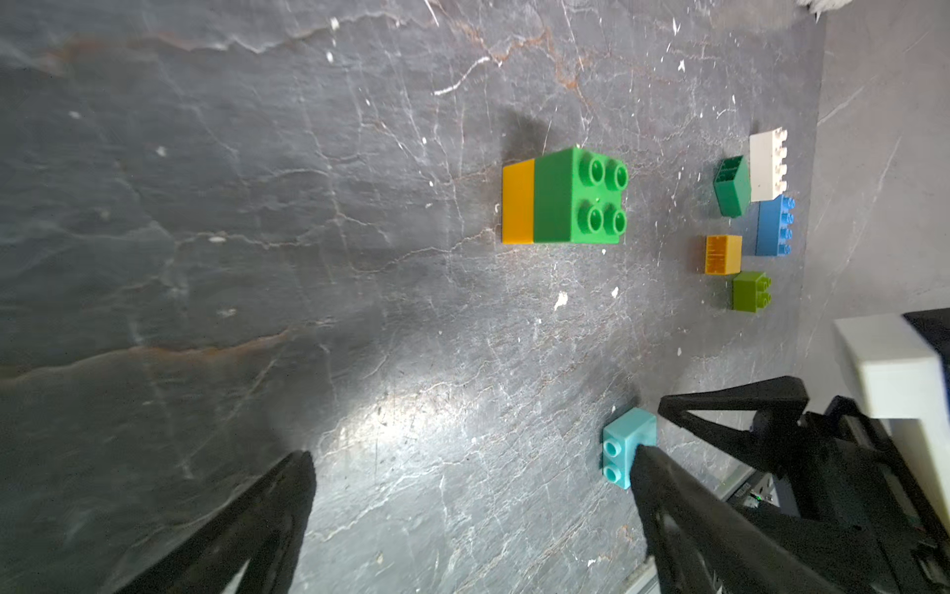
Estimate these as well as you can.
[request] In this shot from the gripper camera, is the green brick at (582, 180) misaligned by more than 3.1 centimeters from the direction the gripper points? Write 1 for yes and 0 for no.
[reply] 1
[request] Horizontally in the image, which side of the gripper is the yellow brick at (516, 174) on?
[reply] right
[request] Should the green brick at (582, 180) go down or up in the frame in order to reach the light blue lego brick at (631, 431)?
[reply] down
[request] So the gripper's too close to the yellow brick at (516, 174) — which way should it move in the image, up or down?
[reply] down
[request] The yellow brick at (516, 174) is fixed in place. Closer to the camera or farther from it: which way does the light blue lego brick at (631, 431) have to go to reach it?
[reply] closer
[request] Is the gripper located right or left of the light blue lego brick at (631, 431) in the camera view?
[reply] left
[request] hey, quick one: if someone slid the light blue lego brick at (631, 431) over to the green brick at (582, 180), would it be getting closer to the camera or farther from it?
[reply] closer
